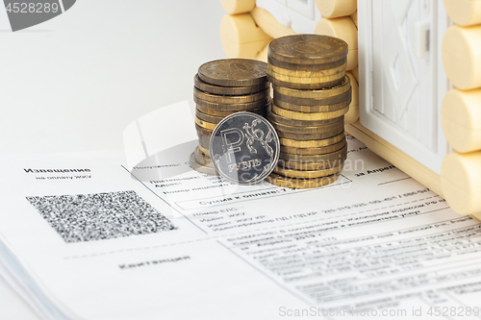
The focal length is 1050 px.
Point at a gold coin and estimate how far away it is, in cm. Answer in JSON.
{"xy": [308, 49], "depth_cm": 29.3}
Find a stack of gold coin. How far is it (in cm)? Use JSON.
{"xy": [308, 108], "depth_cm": 29.1}
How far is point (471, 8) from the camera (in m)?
0.25
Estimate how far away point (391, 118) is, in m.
0.30
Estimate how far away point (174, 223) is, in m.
0.28
